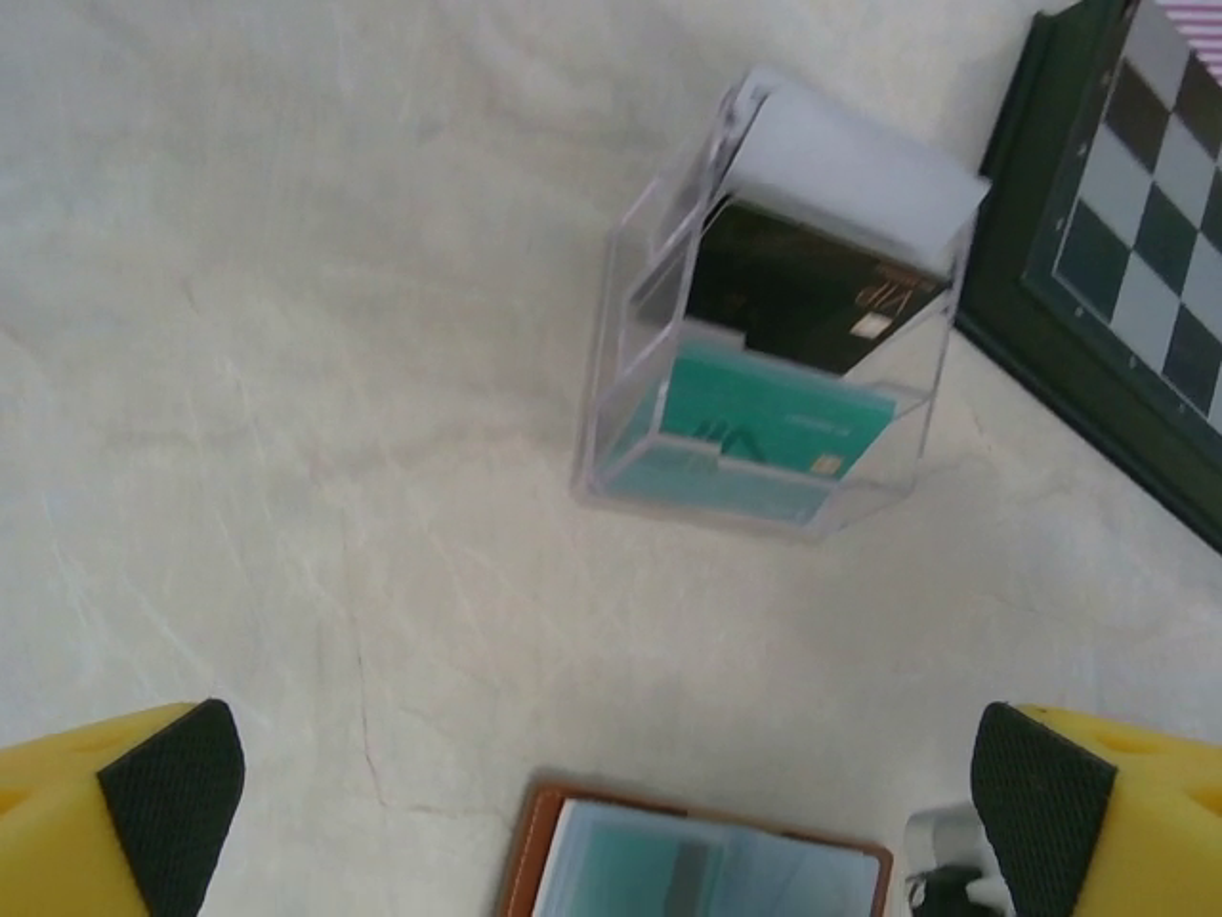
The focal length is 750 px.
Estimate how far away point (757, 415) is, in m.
0.229
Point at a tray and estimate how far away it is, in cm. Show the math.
Location: (631, 365)
Edge pixels: (725, 511), (830, 100)
Size in pixels = √((830 - 725)² + (511 - 100)²) = 424 px
Real size ≈ 12.9 cm
Depth = focal length × real size / size in pixels = 750 × 12.9 / 424 = 22.8 cm
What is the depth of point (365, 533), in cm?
22.0
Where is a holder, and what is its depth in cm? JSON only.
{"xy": [697, 870], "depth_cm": 24.8}
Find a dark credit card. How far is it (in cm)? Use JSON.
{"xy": [802, 287], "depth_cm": 23.0}
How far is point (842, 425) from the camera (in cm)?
24.3
